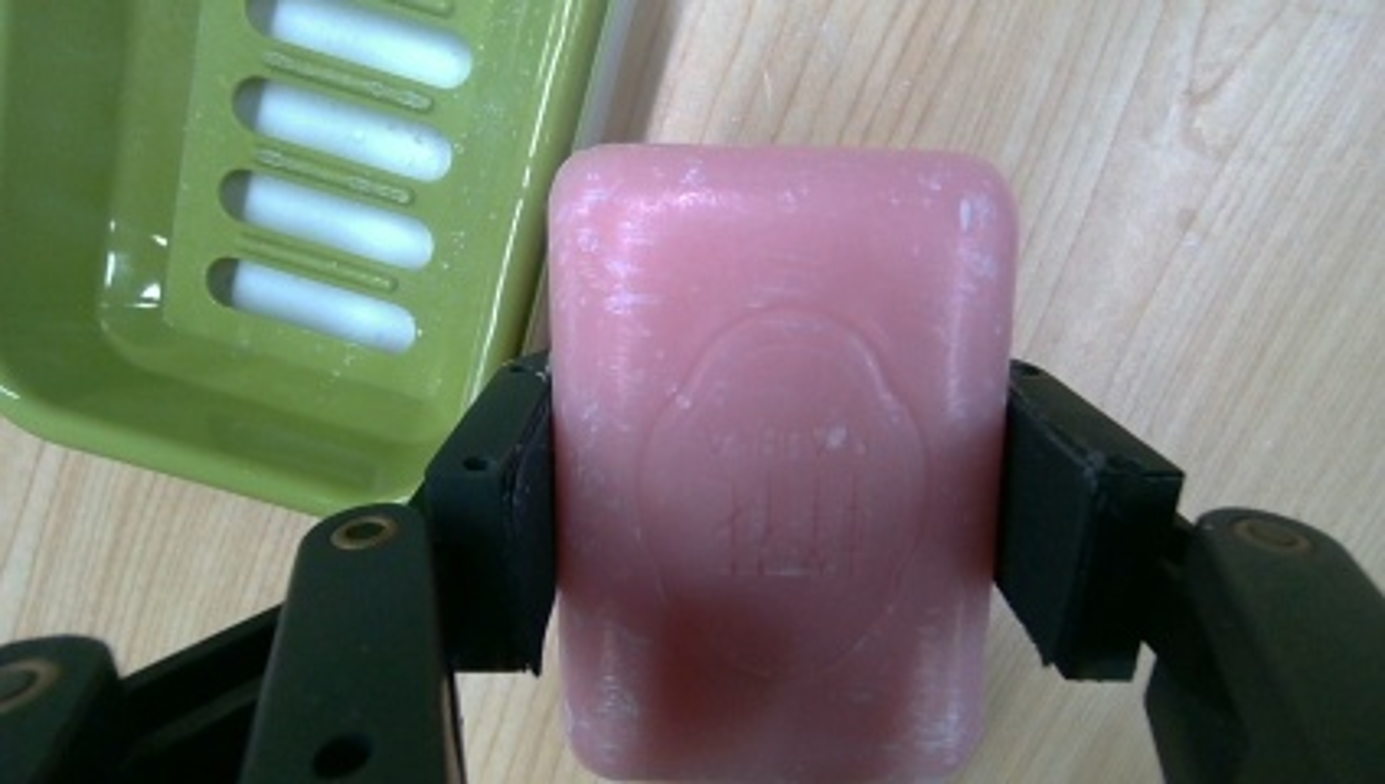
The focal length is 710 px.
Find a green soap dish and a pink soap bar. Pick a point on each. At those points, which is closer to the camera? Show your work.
Green soap dish: pixel (282, 158), depth ≈ 13.3 cm
Pink soap bar: pixel (785, 279), depth ≈ 6.6 cm
Comparison: 6.6 < 13.3
Closer: pink soap bar
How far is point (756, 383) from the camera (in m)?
0.07
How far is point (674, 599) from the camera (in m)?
0.07
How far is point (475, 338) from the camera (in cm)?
11.5
